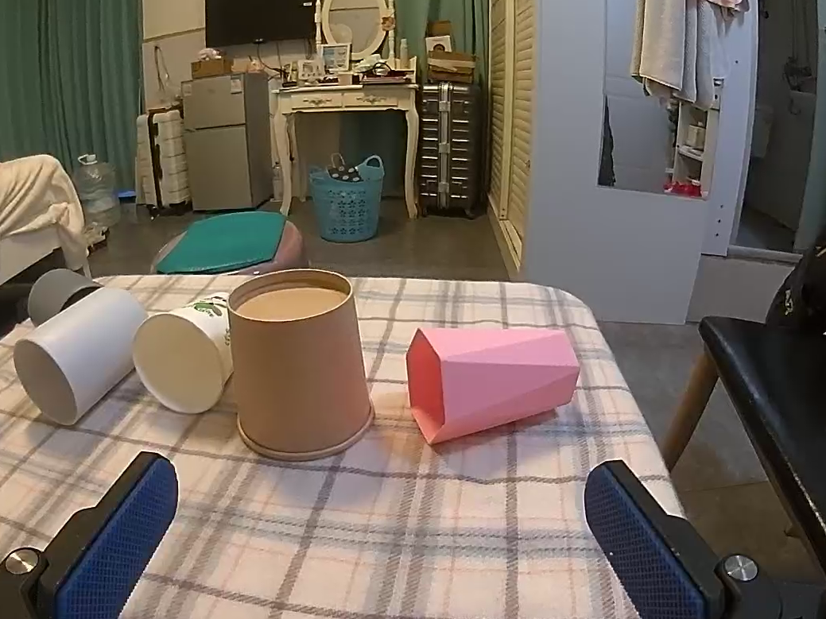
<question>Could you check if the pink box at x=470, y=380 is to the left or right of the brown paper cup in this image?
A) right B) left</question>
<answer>A</answer>
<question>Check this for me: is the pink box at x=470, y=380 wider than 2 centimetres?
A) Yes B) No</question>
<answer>A</answer>
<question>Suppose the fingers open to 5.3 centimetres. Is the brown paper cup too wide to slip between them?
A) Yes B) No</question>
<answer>A</answer>
